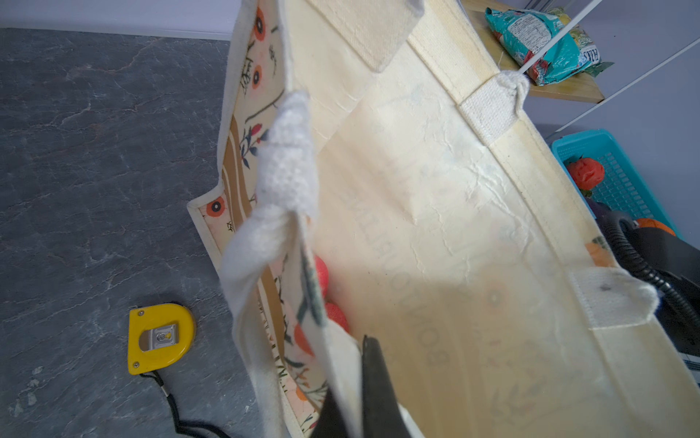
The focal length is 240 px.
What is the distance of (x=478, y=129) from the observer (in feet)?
0.58

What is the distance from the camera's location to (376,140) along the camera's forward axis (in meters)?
0.20

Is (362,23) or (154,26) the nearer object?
(362,23)

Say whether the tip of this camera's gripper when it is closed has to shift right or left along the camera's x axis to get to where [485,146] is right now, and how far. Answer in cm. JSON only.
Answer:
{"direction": "right", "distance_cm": 10.0}

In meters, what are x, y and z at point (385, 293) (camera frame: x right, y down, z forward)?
(0.035, 0.081, 0.276)

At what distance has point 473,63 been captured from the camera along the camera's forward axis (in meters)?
0.16

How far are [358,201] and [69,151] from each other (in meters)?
0.35

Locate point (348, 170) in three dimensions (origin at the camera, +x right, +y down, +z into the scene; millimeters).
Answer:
(-5, -41, 237)

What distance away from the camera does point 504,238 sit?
213 mm

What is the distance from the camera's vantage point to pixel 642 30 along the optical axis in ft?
1.70

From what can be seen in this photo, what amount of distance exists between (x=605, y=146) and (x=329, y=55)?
74.1cm

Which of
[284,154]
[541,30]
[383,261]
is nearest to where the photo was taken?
[284,154]

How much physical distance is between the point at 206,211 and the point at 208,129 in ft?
0.41

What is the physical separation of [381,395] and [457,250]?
19.9cm

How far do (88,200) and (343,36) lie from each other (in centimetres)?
34.8

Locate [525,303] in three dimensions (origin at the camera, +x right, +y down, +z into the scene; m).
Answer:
(0.142, 0.068, 0.203)

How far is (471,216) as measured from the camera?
222 millimetres

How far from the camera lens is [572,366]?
0.17m

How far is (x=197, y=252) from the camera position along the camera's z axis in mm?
302

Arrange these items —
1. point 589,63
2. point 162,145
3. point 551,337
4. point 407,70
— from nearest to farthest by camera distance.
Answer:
point 407,70, point 551,337, point 162,145, point 589,63

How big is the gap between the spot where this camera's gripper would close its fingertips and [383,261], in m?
0.18

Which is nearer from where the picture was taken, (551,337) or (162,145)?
(551,337)

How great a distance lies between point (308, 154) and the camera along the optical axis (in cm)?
6.9

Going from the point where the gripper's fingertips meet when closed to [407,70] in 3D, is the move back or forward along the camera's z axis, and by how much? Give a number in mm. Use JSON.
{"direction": "forward", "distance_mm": 71}

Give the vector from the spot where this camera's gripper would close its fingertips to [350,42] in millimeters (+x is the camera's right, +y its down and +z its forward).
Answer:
(-1, -136, 36)

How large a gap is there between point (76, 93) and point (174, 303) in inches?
11.64
